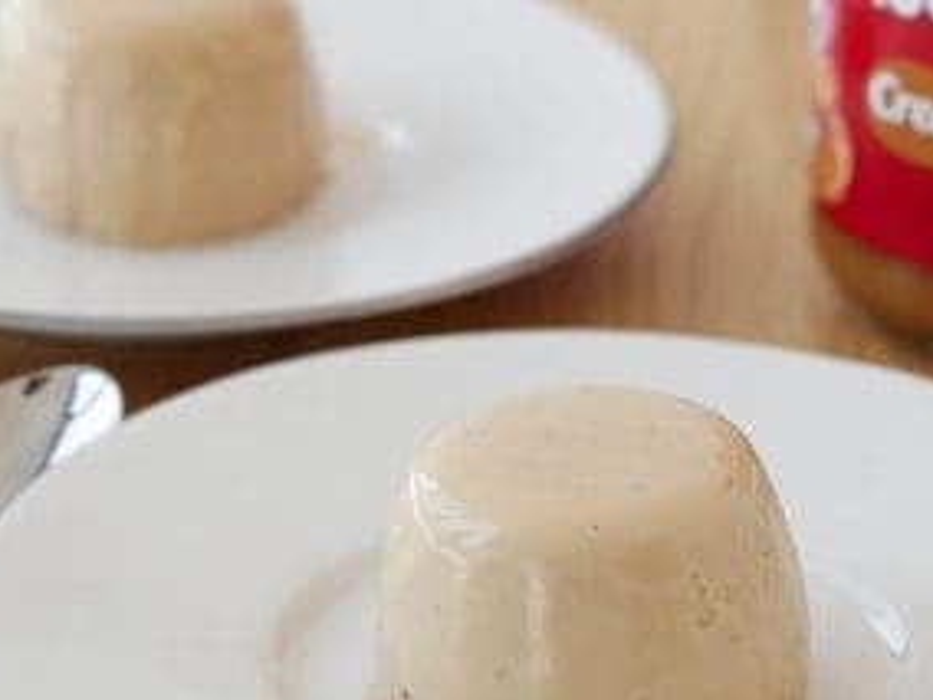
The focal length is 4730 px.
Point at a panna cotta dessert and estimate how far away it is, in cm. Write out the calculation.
Pixel: (589, 603)
Edge pixels: (379, 622), (799, 580)
Apparent size = √((799 - 379)² + (622 - 580)²) = 422 px
Actual size ≈ 6.8 cm
Depth = focal length × actual size / apparent size = 4730 × 6.8 / 422 = 76.2 cm
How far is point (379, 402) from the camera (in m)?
0.866
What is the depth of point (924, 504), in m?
0.832
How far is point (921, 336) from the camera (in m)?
0.930
